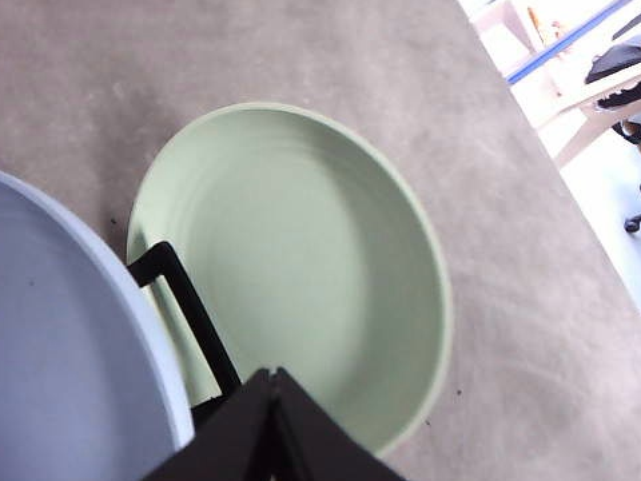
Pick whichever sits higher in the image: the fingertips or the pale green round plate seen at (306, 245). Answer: The pale green round plate seen at (306, 245).
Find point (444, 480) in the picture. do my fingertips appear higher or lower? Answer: Higher.
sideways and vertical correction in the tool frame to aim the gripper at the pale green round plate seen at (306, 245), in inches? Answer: 0.7in to the right, 1.3in down.
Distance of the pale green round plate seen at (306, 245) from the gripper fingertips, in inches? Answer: 8.1in.
